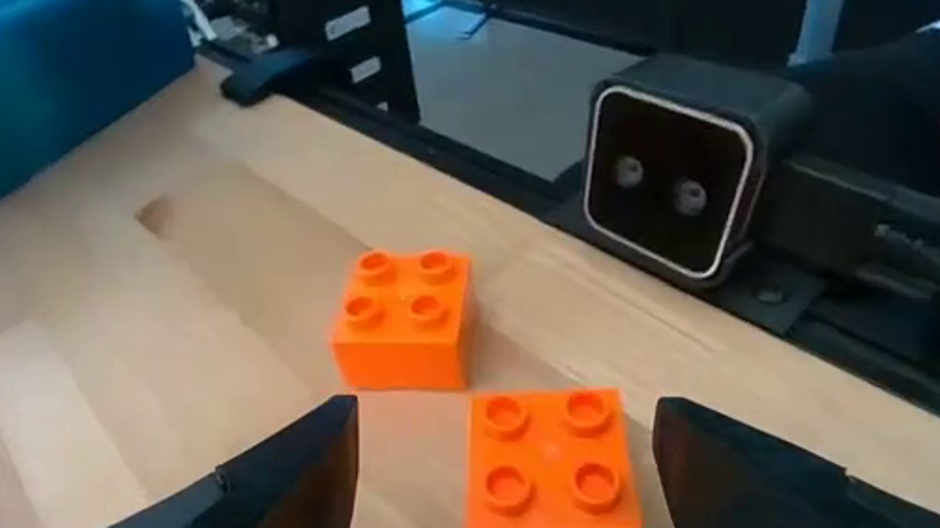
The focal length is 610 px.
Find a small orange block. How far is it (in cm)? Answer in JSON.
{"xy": [403, 311], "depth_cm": 15.2}
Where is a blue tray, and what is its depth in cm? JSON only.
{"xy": [8, 75], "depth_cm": 24.3}
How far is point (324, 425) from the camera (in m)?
0.093
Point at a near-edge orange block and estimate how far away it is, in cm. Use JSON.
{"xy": [553, 515], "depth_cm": 11.1}
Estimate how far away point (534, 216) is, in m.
0.203
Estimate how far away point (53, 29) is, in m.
0.255
